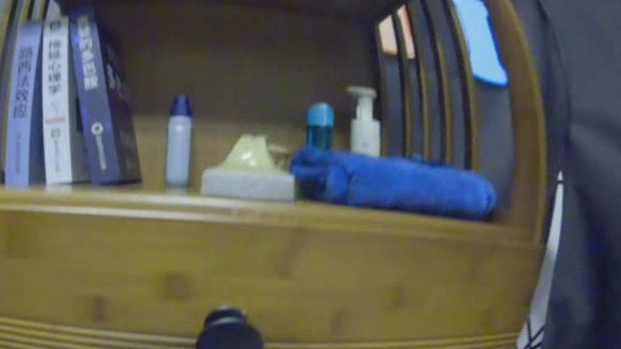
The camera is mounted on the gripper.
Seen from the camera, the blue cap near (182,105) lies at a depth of 500 mm.
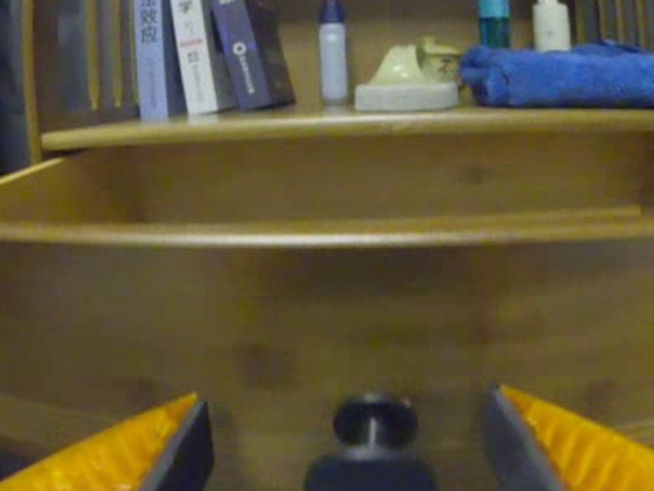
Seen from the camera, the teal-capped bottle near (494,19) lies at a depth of 549 mm.
